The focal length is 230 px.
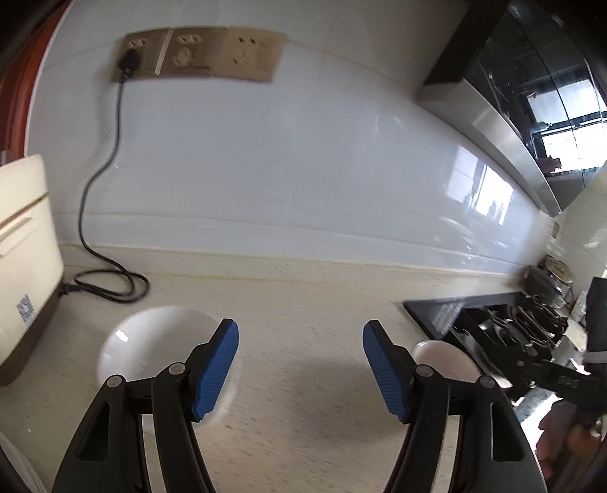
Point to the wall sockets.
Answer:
(201, 53)

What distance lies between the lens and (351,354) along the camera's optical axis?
0.282 m

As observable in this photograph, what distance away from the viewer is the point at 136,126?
8.92 inches

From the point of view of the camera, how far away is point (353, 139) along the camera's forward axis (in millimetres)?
317

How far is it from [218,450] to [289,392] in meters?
0.098

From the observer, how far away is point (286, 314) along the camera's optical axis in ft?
1.073

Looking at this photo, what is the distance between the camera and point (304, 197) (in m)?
0.346

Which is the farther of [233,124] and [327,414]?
[233,124]

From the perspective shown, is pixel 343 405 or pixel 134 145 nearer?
pixel 343 405

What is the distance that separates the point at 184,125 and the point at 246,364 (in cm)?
31.3

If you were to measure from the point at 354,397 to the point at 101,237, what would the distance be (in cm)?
43.7

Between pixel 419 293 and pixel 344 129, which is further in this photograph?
pixel 419 293

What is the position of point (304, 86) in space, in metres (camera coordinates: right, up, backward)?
(0.005, 0.243, -0.260)

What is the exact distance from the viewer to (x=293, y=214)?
0.356 meters

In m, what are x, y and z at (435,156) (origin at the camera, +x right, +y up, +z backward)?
(0.258, 0.199, -0.361)

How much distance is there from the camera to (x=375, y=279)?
0.448 metres

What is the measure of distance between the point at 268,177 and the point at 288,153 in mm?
45

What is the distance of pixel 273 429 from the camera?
0.572 ft

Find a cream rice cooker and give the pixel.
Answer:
[23,273]
